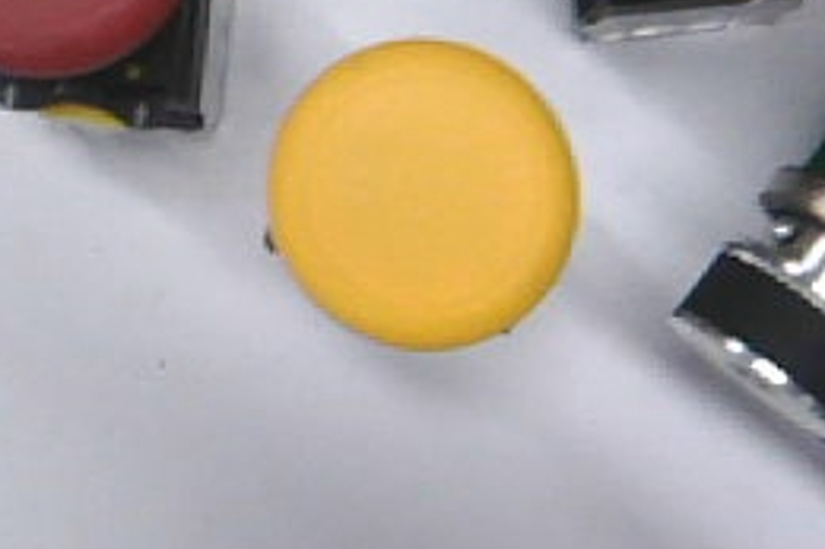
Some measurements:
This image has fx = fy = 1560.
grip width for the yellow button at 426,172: 0.04 meters
